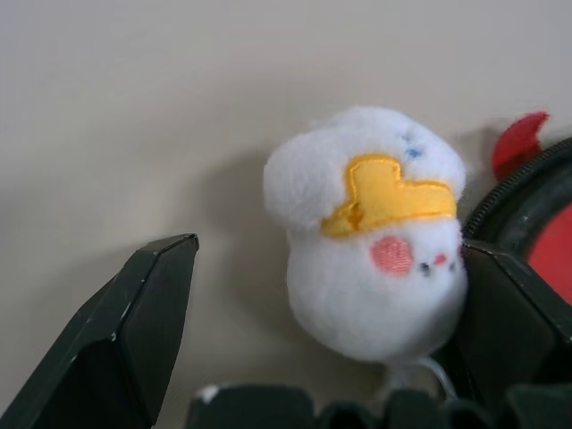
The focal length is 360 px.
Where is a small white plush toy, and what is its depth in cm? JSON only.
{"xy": [375, 236], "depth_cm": 7.9}
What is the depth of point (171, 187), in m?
0.111
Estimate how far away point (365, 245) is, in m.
0.080
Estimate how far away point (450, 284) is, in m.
0.082
